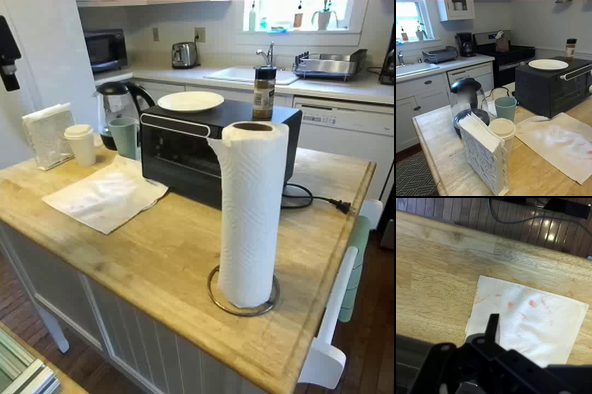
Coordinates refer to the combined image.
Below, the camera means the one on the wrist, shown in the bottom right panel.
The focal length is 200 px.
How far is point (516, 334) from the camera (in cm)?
51.0
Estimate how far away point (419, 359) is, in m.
0.480
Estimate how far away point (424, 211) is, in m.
1.294
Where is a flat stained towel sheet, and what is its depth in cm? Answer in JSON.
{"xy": [531, 320], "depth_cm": 49.8}
